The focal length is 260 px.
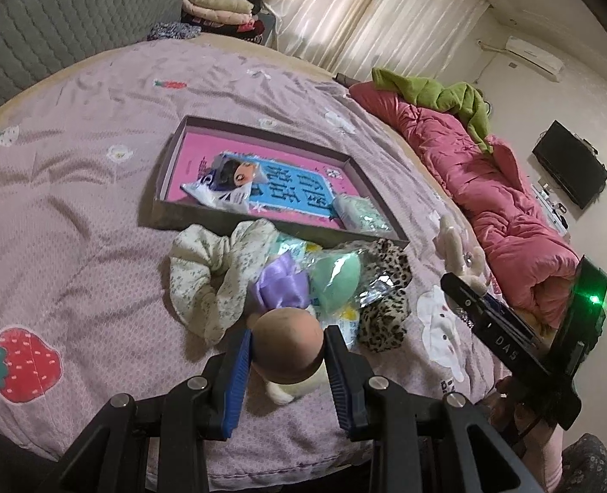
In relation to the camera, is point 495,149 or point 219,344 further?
point 495,149

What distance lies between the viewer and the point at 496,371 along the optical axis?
1.010 feet

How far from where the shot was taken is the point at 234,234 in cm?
20.4

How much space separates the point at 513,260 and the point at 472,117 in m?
0.804

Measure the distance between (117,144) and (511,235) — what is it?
0.936 metres

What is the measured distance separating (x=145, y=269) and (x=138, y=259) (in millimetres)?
11

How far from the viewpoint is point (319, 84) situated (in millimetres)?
912

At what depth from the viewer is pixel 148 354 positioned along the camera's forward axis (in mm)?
146

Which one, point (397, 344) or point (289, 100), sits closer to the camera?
point (397, 344)

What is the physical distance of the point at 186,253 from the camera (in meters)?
0.189

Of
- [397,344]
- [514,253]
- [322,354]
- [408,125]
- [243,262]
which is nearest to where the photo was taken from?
[322,354]

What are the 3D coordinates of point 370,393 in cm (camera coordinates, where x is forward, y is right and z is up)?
(7.2, 2.2, -4.6)

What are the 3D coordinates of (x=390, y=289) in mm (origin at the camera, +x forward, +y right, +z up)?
(232, 81, -38)

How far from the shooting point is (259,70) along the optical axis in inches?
27.55

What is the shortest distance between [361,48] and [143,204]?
3002 millimetres

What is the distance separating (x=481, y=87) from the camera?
7.610 feet

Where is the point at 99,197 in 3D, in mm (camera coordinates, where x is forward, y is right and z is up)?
(204, -205, 54)

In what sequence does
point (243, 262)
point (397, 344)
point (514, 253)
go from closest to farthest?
point (243, 262), point (397, 344), point (514, 253)

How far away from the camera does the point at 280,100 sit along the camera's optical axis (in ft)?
1.928

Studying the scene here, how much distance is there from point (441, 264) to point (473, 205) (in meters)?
0.483

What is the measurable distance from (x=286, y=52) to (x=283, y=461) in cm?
304.1

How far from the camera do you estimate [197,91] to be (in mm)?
448

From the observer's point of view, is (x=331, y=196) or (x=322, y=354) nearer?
(x=322, y=354)
